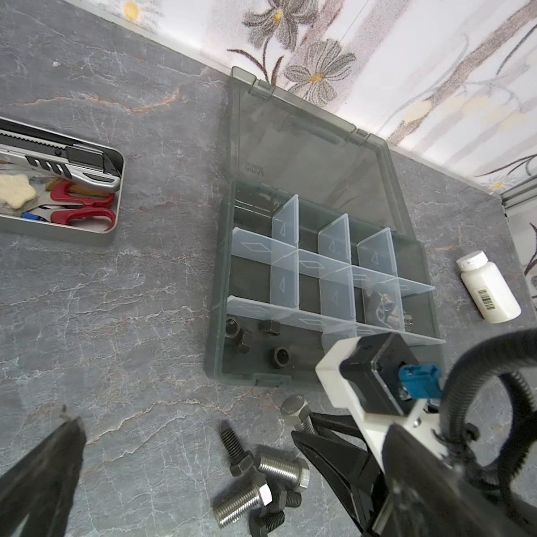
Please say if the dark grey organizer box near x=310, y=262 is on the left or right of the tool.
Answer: Right.
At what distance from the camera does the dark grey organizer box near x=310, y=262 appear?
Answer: 33.7 cm.
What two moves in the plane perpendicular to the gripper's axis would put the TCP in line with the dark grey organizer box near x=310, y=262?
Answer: 9.0 cm right, 6.1 cm down.
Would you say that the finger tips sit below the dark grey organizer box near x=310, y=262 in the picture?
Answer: Yes.
